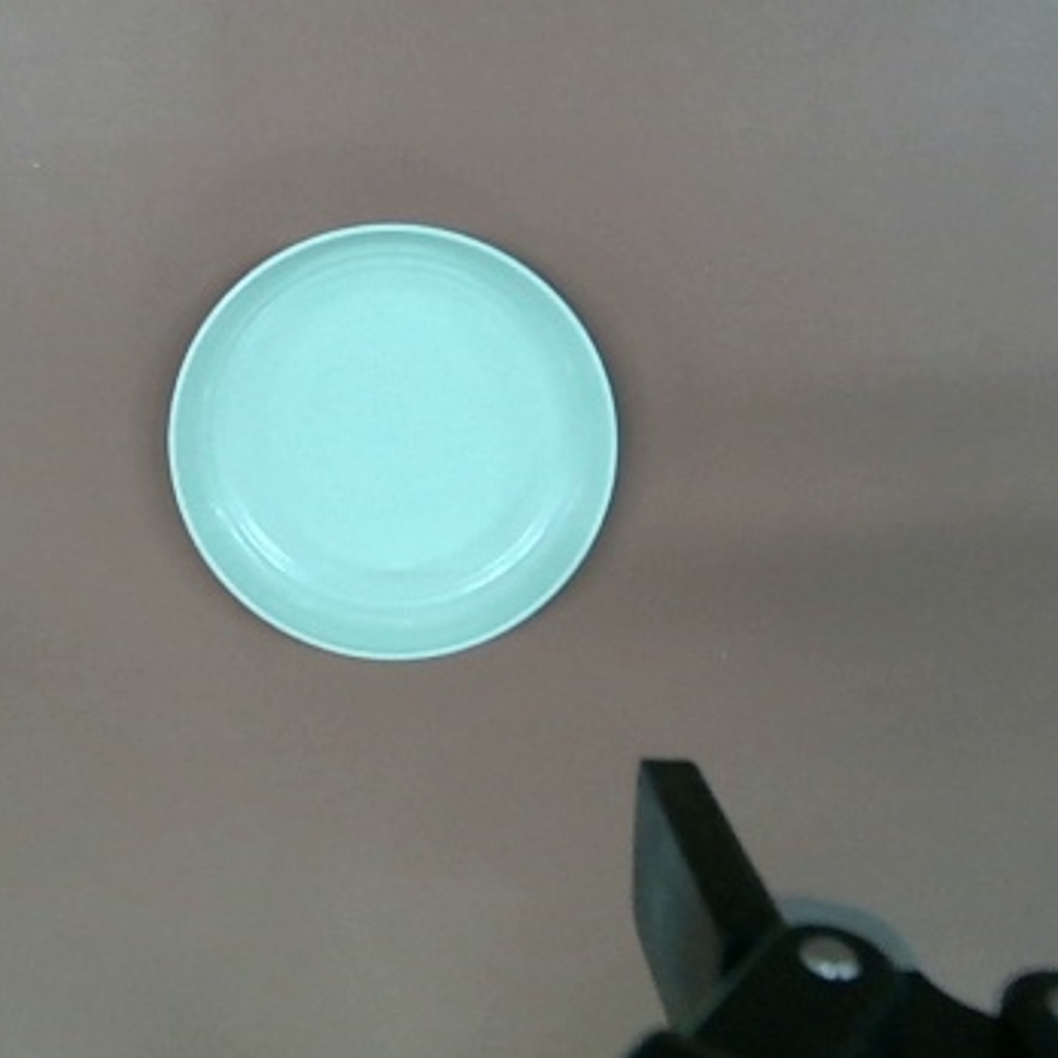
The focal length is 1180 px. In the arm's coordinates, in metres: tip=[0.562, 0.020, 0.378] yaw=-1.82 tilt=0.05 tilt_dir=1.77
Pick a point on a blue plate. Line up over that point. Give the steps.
Blue plate: pixel (393, 405)
Spot straight below the gripper: (386, 373)
Offset right in the image ~ 0.003 m
Offset up in the image ~ -0.016 m
Image right, in the arm's axes = (cos(yaw), sin(yaw)) = (cos(-1.82), sin(-1.82)) = (-0.247, -0.969)
Image up, in the arm's axes = (-sin(yaw), cos(yaw)) = (0.969, -0.247)
Move = offset right * image right + offset up * image up = 0.003 * (-0.247, -0.969) + (-0.016) * (0.969, -0.247) = (-0.016, 0.001) m
Target = tip + move = (0.562, 0.020) + (-0.016, 0.001) = (0.546, 0.021) m
Distance to move = sqrt((-0.016)**2 + 0.001**2) = 0.016 m
Lined up to begin with (within 0.02 m)? 0.016 < 0.02, so yes
